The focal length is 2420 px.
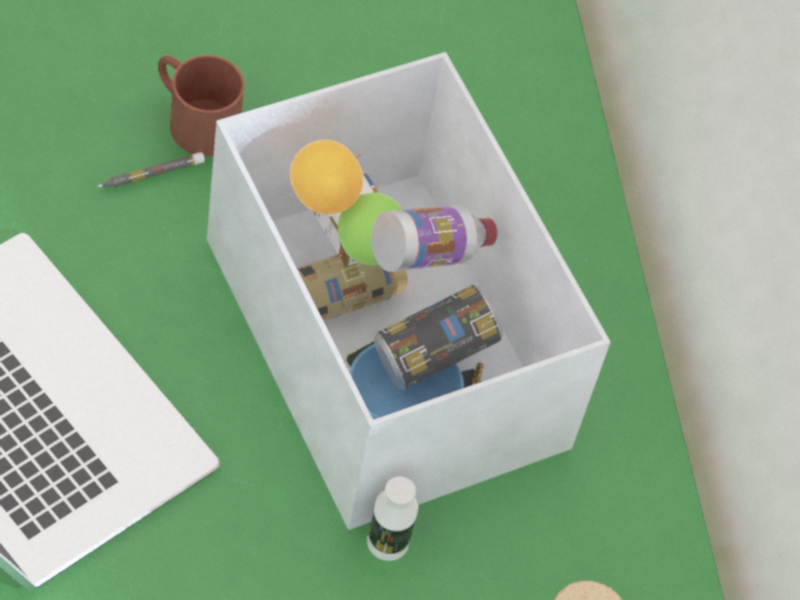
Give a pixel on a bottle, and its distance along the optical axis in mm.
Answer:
(429, 237), 2441 mm

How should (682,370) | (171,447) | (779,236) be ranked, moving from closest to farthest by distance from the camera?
(779,236) < (171,447) < (682,370)

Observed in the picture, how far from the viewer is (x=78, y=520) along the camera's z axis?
244.0 centimetres

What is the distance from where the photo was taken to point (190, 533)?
246.0cm

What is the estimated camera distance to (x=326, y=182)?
245.3 centimetres

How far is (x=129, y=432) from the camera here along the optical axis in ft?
8.201

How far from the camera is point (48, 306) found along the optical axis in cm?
256.8

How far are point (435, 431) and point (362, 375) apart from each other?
18.8cm

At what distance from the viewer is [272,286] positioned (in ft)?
8.081

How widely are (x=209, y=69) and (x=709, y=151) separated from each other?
0.569 m

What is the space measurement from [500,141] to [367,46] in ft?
0.646

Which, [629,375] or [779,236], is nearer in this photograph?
[779,236]

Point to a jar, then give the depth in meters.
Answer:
(349,285), 2.568 meters

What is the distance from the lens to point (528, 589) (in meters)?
2.469

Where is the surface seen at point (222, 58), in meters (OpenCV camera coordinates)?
(-0.196, -0.267, 2.680)

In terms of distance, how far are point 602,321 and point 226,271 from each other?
414mm

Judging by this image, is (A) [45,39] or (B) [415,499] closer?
(B) [415,499]

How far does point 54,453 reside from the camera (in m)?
2.476

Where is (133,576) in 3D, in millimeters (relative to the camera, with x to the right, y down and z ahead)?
(-267, 277, 2427)
